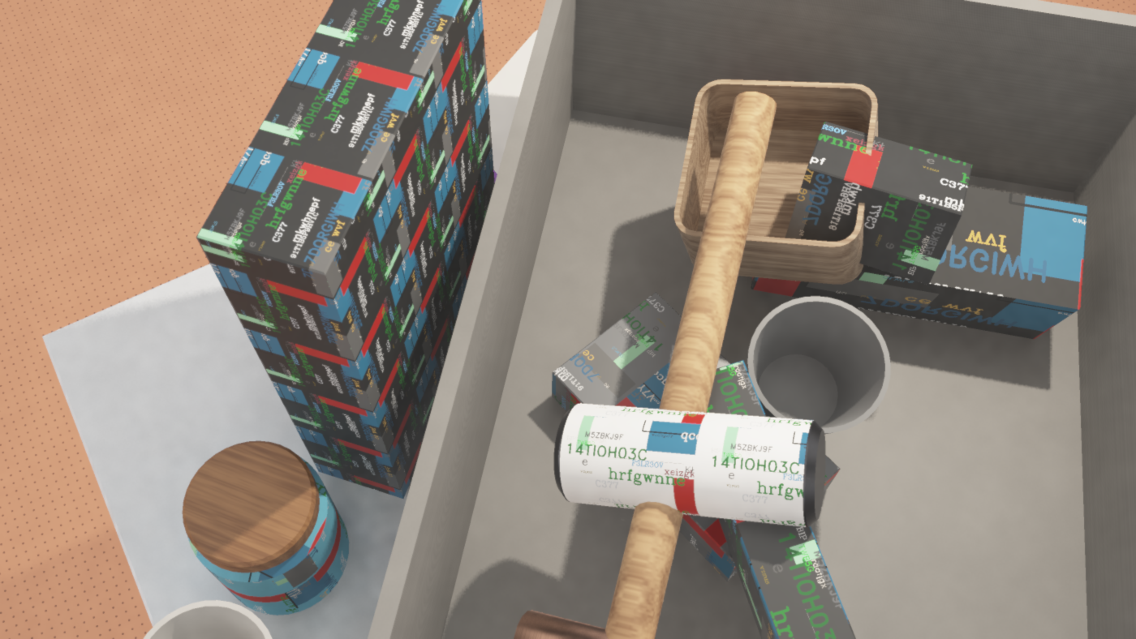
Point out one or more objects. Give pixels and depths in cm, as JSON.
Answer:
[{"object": "box", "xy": [362, 227], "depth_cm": 47.4}, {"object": "can", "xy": [693, 462], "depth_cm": 53.9}]

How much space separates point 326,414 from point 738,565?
24.3cm

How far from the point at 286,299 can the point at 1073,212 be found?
503 millimetres

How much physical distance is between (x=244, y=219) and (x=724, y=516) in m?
0.272

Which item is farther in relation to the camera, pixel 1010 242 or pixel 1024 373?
pixel 1024 373

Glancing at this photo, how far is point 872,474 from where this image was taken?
0.702 m

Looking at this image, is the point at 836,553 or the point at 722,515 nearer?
the point at 722,515

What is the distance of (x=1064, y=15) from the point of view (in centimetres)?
67.1

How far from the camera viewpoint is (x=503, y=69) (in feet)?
2.830

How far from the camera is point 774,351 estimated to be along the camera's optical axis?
669 mm

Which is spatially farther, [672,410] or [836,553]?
[836,553]

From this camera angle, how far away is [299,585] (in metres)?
0.613

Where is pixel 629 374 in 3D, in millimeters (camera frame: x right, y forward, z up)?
(39, 691, -35)

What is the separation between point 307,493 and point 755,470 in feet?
0.787

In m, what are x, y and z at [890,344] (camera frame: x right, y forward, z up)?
(0.222, 0.748, -0.017)

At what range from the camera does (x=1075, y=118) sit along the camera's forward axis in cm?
74.5

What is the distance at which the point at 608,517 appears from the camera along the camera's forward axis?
68.6 centimetres

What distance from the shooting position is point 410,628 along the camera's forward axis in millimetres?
535
